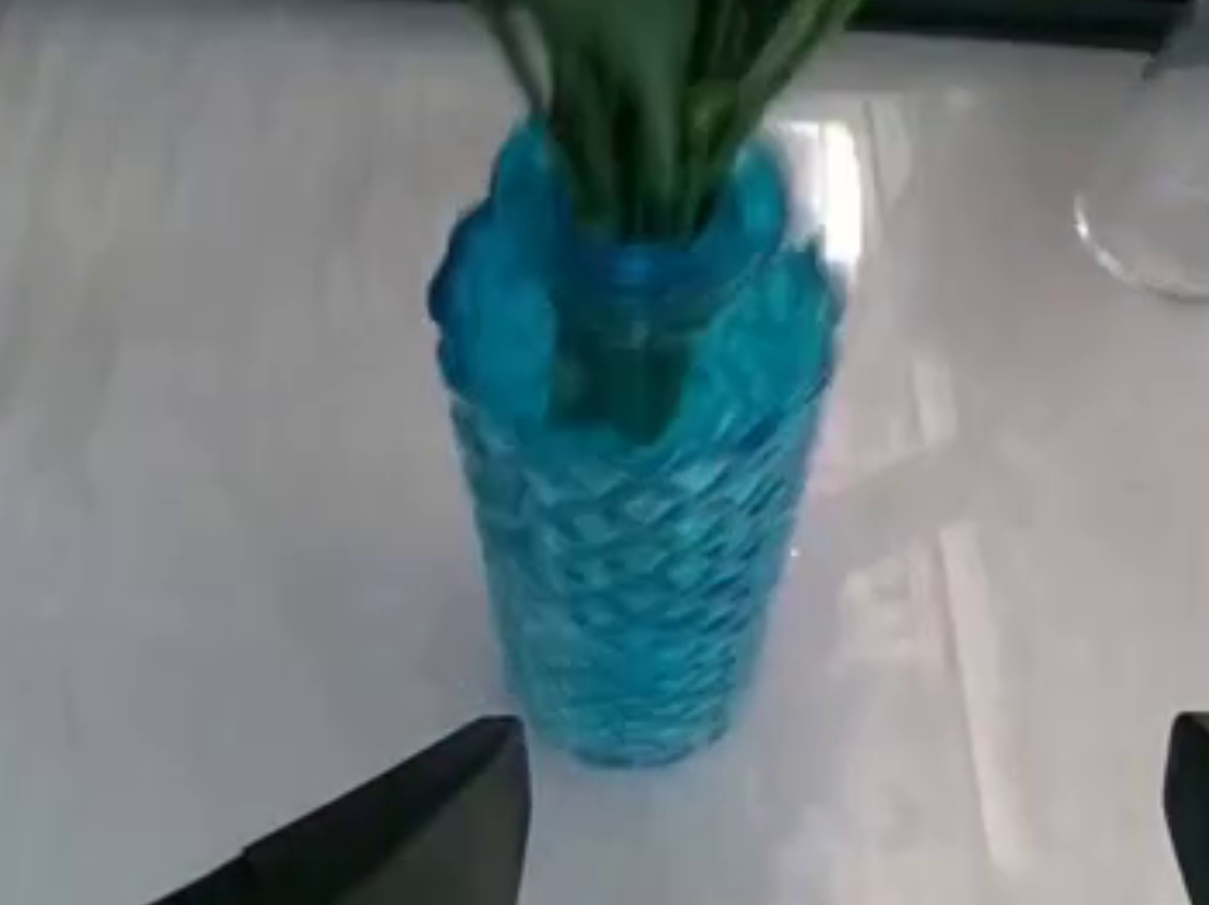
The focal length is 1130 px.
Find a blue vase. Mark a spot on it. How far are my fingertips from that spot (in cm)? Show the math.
Where the fingertips would meet: pixel (837, 779), depth ≈ 10.9 cm
Blue vase: pixel (633, 354), depth ≈ 14.3 cm
Forward = object depth − fingertip depth = 14.3 − 10.9 = 3.4 cm
Right of the fingertips ≈ -2.3 cm
Down from the fingertips ≈ -4.8 cm
Total distance = √(forward² + right² + down²) = √(3.4² + (-2.3)² + (-4.8)²) = 6.3 cm
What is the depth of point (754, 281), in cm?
14.4
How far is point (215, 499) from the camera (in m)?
0.268
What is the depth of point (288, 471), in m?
0.273
